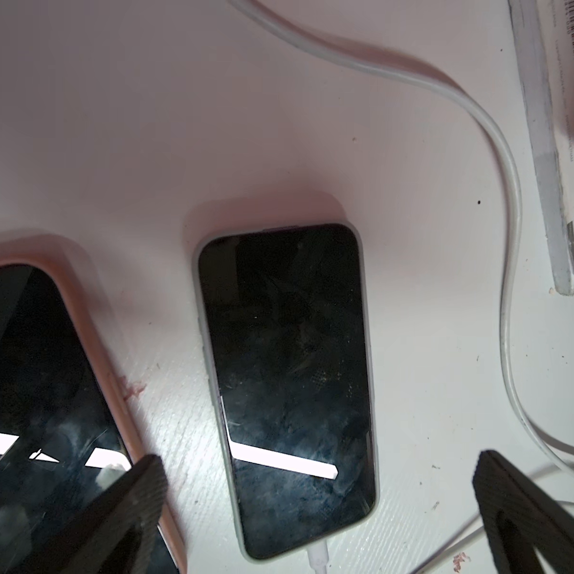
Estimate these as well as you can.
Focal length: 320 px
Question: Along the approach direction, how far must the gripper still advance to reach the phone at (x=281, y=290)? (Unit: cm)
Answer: 6.1 centimeters

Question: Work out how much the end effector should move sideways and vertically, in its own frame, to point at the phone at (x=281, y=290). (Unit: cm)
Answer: left 1.7 centimeters and up 2.3 centimeters

